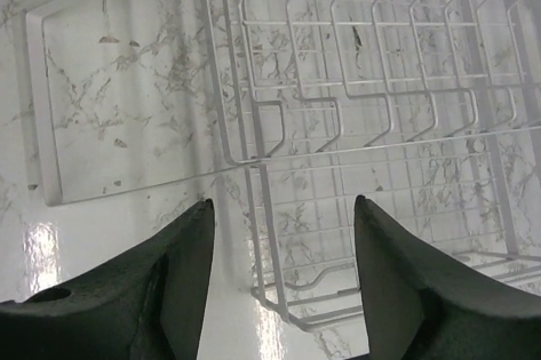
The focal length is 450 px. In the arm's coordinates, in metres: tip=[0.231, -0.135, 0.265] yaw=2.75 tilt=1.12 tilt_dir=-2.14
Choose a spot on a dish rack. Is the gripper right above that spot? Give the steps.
Dish rack: pixel (384, 49)
Where the gripper would land: (185, 233)
Error right in the picture ≈ 0.202 m
Error up in the picture ≈ 0.198 m
Picture right, in the arm's axes = (cos(yaw), sin(yaw)) = (cos(2.75), sin(2.75)) = (-0.924, 0.382)
Picture up, in the arm's axes = (-sin(yaw), cos(yaw)) = (-0.382, -0.924)
Move = error right · picture right + error up · picture up = 0.202 · (-0.924, 0.382) + 0.198 · (-0.382, -0.924) = (-0.262, -0.106) m
Target = tip + move = (0.231, -0.135) + (-0.262, -0.106) = (-0.031, -0.241) m
Distance to move = √((-0.262)² + (-0.106)²) = 0.283 m
Lined up (within 0.02 m)? 0.283 ≥ 0.02, so no
